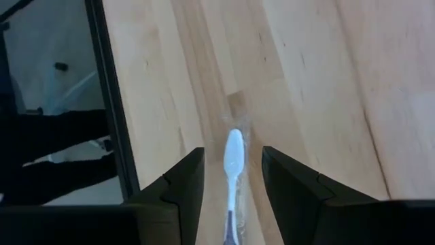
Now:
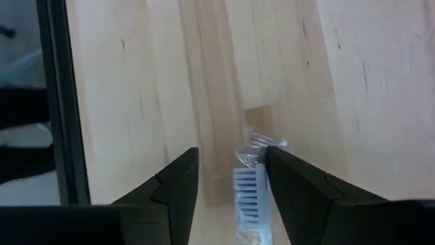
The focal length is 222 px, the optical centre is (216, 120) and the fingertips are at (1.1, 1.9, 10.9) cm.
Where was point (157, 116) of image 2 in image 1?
[173, 110]
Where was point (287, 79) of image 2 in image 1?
[252, 71]
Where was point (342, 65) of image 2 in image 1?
[287, 57]
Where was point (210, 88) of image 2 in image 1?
[203, 84]
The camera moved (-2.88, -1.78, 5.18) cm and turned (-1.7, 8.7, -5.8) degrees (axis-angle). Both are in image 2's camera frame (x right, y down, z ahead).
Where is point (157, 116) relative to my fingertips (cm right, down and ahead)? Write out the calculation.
Match in image 1: (173, 110)
Lens distortion: small
Without the rotation = (173, 110) rotated by (1.7, -8.7, 5.8) degrees = (138, 97)
Parallax in x = 138 − 157 = -19 px
Pixels from centre = 138 − 216 = -78 px
Depth = (focal length × move right − pixels from centre × move ahead) / parallax = (222 × (-2.88) − (-78) × 5.18) / (-19) = (-639.36 − (-404.04)) / (-19) = -235.32 / (-19) = 12.4 cm
Right of the camera = (x − centre x) × depth / focal length = (157 − 216) × 12.4 / 222 = -3.3 cm
Down from the camera = (y − centre y) × depth / focal length = (116 − 120) × 12.4 / 222 = -0.2 cm
Offset = (right, down, depth) − fingertips = (-3.3, -0.2, 12.4) − (1.1, 1.9, 10.9) = (-4.4, -2.1, 1.5) cm
Would closing now pinch that exact spot? no
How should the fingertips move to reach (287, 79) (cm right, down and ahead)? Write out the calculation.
Match in image 1: (252, 71)
Lens distortion: small
Without the rotation = (252, 71) rotated by (1.7, -8.7, 5.8) degrees = (223, 67)
Parallax in x = 223 − 287 = -64 px
Pixels from centre = 223 − 216 = 7 px
Depth = (focal length × move right − pixels from centre × move ahead) / parallax = (222 × (-2.88) − 7 × 5.18) / (-64) = (-639.36 − 36.26) / (-64) = -675.62 / (-64) = 10.6 cm
Right of the camera = (x − centre x) × depth / focal length = (287 − 216) × 10.6 / 222 = 3.4 cm
Down from the camera = (y − centre y) × depth / focal length = (79 − 120) × 10.6 / 222 = -2.0 cm
Offset = (right, down, depth) − fingertips = (3.4, -2.0, 10.6) − (1.1, 1.9, 10.9) = (2.3, -3.9, -0.3) cm
Would closing now pinch that exact spot? no
